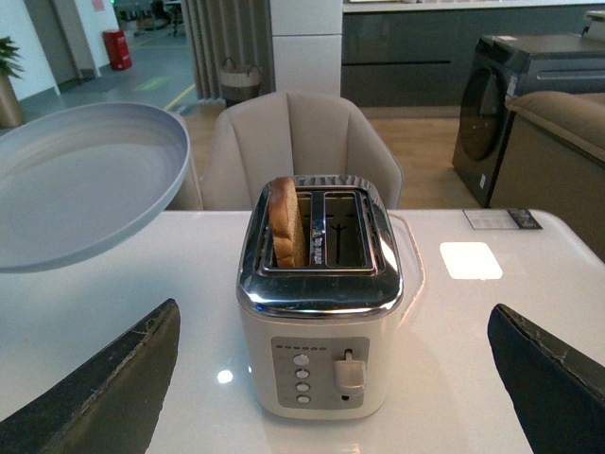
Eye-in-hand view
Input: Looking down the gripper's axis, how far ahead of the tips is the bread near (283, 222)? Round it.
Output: 24cm.
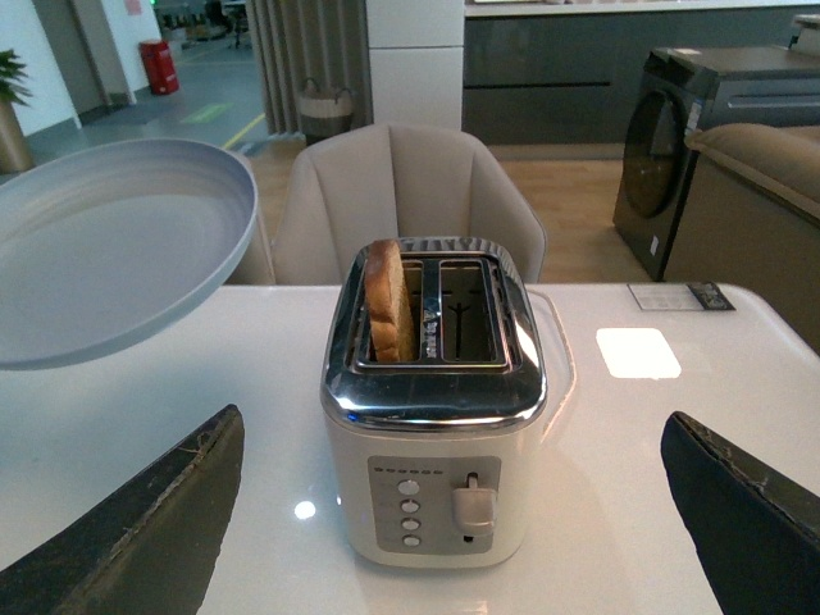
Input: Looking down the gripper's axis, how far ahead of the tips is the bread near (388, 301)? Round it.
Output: 25cm.
